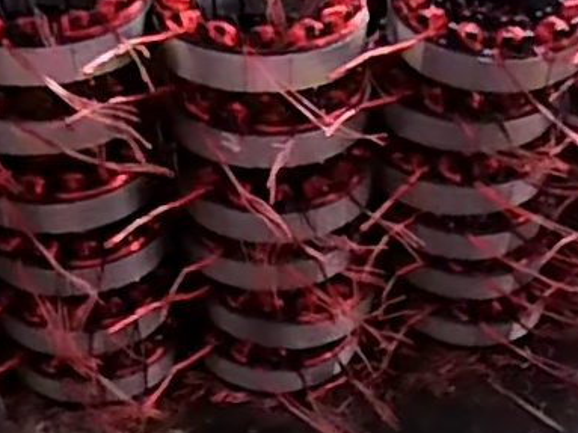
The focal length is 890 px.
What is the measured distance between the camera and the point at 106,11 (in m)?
0.356

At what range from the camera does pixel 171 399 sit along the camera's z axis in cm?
44.5

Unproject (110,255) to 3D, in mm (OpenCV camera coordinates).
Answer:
(-79, 18, 397)

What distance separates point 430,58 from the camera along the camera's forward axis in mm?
370

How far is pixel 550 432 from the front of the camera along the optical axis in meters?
0.439

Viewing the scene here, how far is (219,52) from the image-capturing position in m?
0.349

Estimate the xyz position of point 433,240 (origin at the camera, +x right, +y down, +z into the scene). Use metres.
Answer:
(0.069, 0.012, 0.421)

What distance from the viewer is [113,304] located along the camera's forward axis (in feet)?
1.342

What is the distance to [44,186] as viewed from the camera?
376 mm

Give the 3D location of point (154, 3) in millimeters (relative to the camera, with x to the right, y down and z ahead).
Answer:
(-54, -85, 371)

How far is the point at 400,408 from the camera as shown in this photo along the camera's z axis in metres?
0.445

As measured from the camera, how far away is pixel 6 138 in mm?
365
